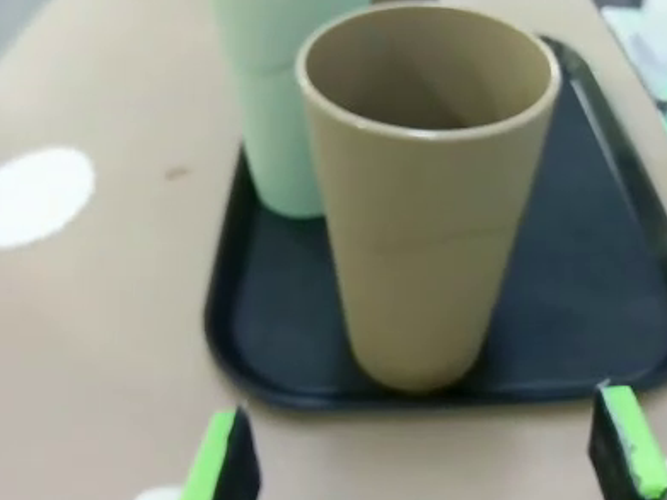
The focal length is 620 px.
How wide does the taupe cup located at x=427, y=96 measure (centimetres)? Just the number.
7.1
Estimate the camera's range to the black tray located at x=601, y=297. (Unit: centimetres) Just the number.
32.2
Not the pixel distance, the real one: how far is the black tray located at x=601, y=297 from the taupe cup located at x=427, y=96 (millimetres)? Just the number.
159
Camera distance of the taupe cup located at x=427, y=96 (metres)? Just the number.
0.247
